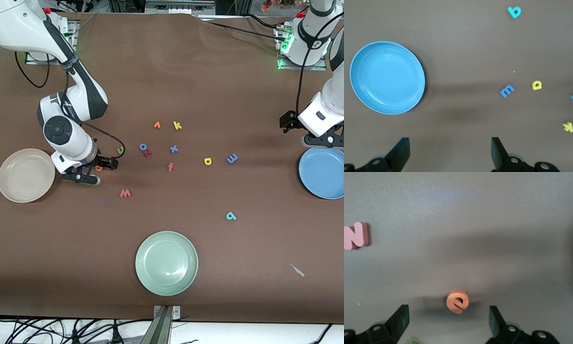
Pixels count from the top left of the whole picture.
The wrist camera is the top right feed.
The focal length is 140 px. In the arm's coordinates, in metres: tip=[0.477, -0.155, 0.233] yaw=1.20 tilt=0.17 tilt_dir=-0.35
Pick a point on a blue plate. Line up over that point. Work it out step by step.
Blue plate: pixel (386, 77)
Spot straight below the gripper: (455, 87)
Offset right in the picture: about -0.191 m
Offset up in the picture: about 0.035 m
Picture right, in the arm's axes = (cos(yaw), sin(yaw)) = (cos(1.20), sin(1.20)) = (0.362, 0.932)
Picture up, in the arm's axes = (-sin(yaw), cos(yaw)) = (-0.932, 0.362)
Move = offset right * picture right + offset up * picture up = -0.191 * (0.362, 0.932) + 0.035 * (-0.932, 0.362) = (-0.102, -0.165) m
Target = tip + move = (0.477, -0.155) + (-0.102, -0.165) = (0.375, -0.320) m
Distance to move = sqrt((-0.102)^2 + (-0.165)^2) = 0.194 m
Lined up already (within 0.02 m)? 0.194 >= 0.02, so no
